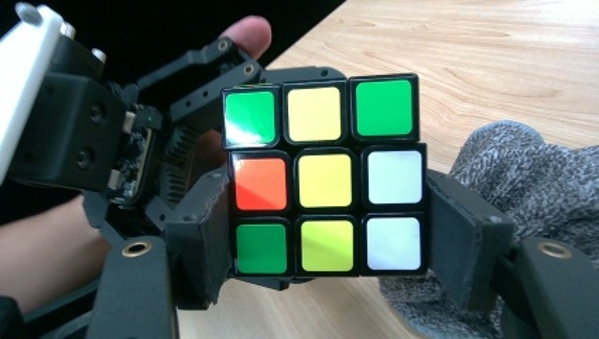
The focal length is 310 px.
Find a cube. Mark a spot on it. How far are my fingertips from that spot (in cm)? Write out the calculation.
Where the fingertips would meet: pixel (323, 187), depth ≈ 11.2 cm
Cube: pixel (325, 175), depth ≈ 8.6 cm
Forward = object depth − fingertip depth = 8.6 − 11.2 = -2.6 cm
Right of the fingertips ≈ -0.1 cm
Down from the fingertips ≈ -0.5 cm
Distance = √(forward² + right² + down²) = √((-2.6)² + (-0.1)² + (-0.5)²) = 2.6 cm
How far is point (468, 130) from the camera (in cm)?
24.6
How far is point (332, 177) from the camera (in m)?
0.086
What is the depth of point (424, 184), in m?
0.086
